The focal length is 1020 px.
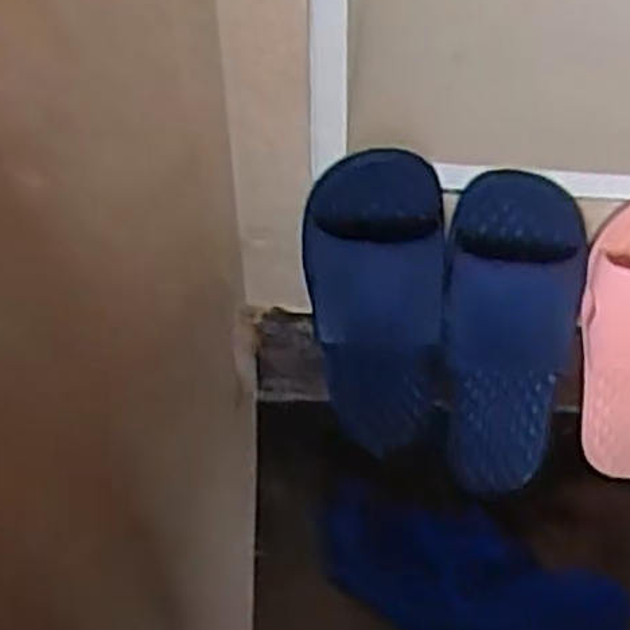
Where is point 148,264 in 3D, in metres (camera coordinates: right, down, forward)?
(-0.114, -0.032, 0.735)

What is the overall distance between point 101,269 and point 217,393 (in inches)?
10.93

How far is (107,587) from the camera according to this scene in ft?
2.638

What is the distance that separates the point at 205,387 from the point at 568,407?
0.336 metres

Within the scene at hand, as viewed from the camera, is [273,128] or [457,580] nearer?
[273,128]

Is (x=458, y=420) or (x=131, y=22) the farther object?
(x=458, y=420)

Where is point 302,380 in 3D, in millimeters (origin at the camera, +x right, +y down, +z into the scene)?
(-11, 60, 917)

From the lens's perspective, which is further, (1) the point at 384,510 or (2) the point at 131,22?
(1) the point at 384,510

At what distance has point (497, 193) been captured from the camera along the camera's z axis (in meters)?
0.764

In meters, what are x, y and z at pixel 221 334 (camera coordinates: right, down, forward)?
(-0.080, 0.019, 0.895)

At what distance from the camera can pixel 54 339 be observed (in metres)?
0.701

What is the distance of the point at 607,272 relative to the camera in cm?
77.3

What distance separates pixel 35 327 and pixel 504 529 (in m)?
0.438

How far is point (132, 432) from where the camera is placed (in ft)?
2.582

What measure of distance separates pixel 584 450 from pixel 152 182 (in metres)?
0.429

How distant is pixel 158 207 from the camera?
28.22 inches

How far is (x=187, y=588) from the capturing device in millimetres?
1090

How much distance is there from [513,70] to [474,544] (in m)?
0.409

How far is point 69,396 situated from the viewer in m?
0.733

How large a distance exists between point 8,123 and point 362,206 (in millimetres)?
279

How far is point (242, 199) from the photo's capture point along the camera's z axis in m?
0.809

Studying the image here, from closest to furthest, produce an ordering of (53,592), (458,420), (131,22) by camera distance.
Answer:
1. (131,22)
2. (53,592)
3. (458,420)

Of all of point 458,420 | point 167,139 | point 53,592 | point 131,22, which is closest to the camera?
point 131,22
